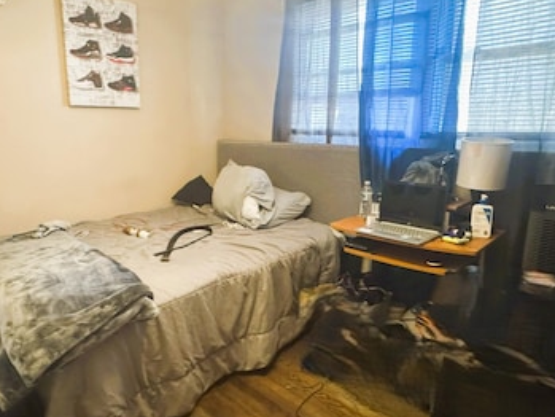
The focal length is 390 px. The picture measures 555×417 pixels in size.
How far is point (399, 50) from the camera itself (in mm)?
2367

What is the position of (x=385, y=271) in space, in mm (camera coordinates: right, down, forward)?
(656, 395, 2541)

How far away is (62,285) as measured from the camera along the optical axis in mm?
1476

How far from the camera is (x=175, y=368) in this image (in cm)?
168

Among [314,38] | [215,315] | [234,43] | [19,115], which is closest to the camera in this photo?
[215,315]

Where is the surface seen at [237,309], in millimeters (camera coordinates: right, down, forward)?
(-209, 501, 1940)

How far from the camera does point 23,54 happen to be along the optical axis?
2289mm

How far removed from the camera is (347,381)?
79.4 inches

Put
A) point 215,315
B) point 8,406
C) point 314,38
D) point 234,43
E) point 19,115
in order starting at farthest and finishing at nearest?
point 234,43 → point 314,38 → point 19,115 → point 215,315 → point 8,406

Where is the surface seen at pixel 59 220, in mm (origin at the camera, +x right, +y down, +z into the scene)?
(-1471, 81, 2515)

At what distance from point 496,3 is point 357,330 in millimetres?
1762

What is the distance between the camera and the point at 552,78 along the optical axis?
1.97 meters

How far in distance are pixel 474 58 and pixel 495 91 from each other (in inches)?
8.2

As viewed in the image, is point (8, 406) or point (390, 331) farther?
point (390, 331)

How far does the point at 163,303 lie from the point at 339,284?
3.92ft

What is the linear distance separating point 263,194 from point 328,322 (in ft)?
3.20

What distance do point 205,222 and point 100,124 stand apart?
1018mm

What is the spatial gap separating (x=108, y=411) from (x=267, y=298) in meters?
0.90

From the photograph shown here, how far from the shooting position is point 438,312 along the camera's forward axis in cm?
205

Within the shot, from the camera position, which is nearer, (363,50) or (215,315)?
(215,315)

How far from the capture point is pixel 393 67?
2397mm

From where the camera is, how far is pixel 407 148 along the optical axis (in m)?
2.41
